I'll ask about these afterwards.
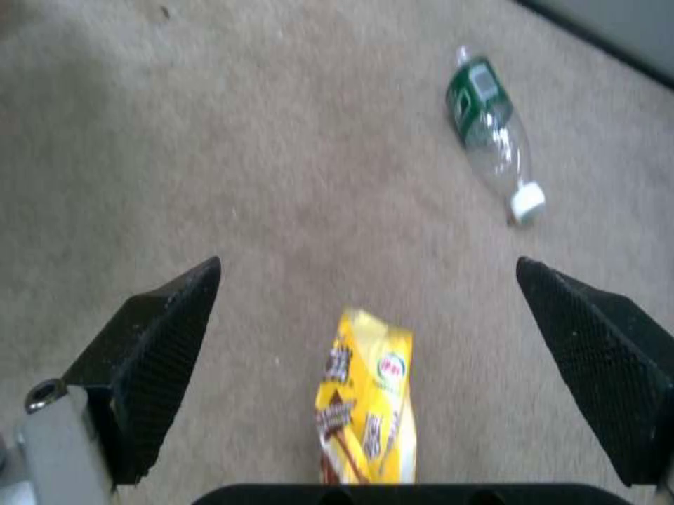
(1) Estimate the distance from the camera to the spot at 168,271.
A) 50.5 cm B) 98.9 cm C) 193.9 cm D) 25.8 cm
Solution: D) 25.8 cm
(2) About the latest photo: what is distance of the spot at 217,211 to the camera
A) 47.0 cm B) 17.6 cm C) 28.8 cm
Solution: C) 28.8 cm
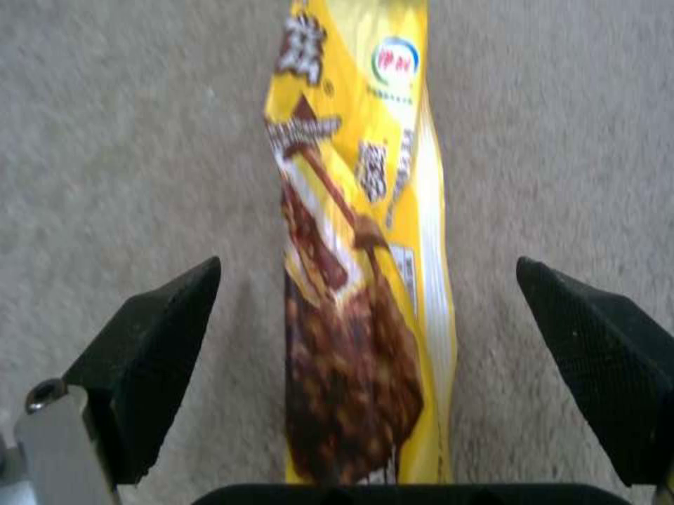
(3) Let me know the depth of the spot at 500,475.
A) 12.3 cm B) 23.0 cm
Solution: A) 12.3 cm
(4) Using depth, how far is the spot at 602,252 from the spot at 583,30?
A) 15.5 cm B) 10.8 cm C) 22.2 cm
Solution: B) 10.8 cm
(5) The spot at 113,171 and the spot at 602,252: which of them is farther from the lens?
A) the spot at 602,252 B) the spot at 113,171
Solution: A) the spot at 602,252
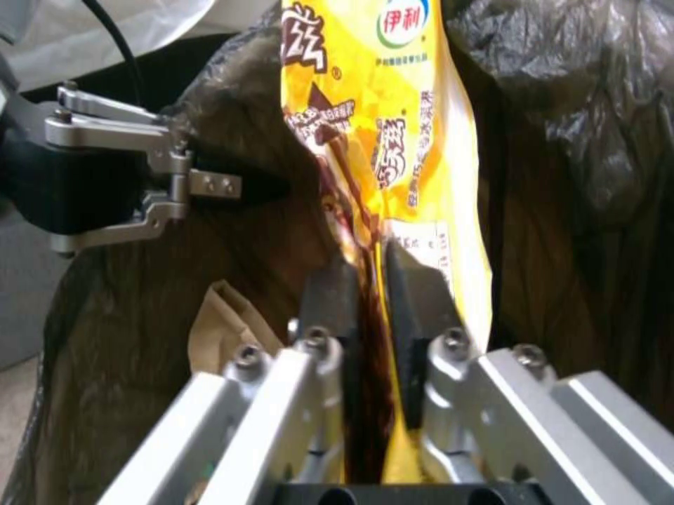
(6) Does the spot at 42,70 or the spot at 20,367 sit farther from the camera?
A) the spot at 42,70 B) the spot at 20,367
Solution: B) the spot at 20,367
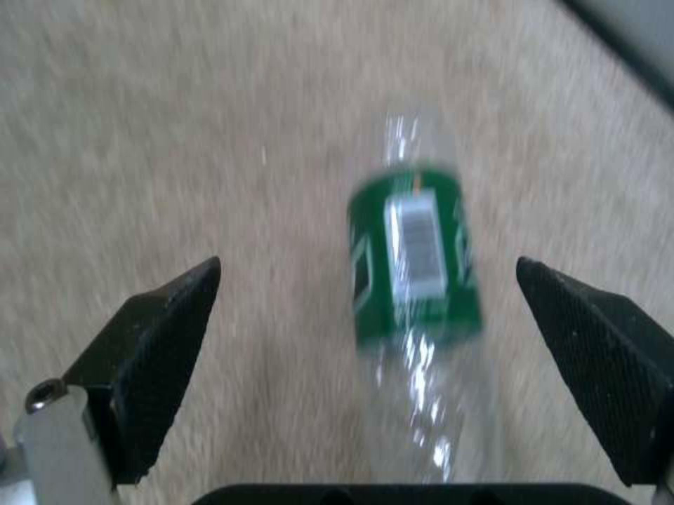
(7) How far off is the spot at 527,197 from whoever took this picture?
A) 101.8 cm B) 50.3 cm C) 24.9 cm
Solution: C) 24.9 cm
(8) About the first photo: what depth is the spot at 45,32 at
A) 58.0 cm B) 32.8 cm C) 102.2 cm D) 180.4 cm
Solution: B) 32.8 cm
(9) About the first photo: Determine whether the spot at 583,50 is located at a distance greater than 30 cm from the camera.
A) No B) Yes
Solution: B) Yes
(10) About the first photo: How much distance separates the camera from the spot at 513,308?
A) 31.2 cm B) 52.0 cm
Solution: A) 31.2 cm
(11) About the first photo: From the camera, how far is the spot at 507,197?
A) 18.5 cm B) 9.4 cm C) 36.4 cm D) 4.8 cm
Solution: C) 36.4 cm
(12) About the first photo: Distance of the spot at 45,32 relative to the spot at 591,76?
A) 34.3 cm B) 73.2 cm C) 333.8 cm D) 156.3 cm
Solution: B) 73.2 cm
